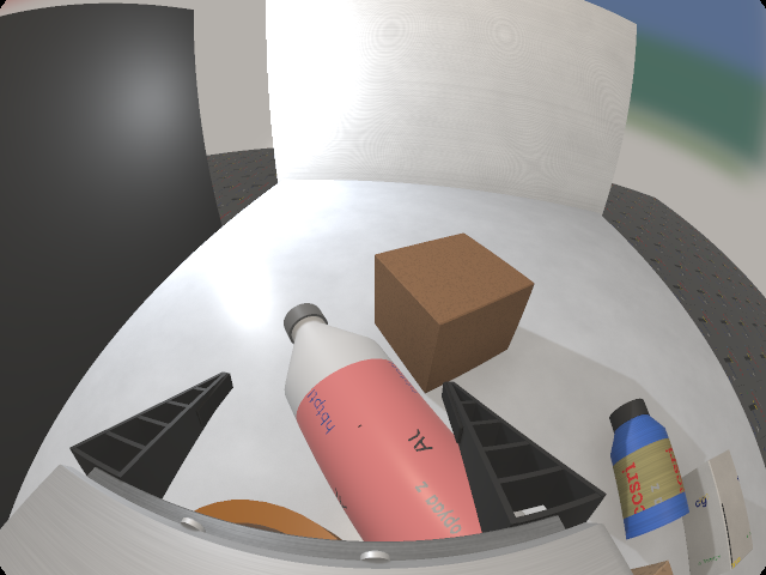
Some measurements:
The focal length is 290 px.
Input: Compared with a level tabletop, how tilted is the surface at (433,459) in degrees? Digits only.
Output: 14
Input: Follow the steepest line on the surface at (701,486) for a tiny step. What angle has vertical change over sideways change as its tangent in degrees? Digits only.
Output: 90
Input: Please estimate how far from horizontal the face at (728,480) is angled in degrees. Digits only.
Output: 0
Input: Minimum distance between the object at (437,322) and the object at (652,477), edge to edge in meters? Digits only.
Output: 0.102
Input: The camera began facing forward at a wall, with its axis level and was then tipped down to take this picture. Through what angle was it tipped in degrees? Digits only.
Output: 38
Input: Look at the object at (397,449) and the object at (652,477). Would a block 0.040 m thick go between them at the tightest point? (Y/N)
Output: Y
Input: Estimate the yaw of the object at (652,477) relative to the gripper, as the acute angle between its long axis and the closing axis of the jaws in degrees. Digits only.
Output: 83
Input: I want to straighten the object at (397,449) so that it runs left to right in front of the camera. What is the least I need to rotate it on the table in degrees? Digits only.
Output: 58
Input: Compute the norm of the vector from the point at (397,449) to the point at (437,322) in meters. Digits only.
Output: 0.073
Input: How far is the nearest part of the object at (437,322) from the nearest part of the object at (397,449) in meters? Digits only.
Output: 0.022
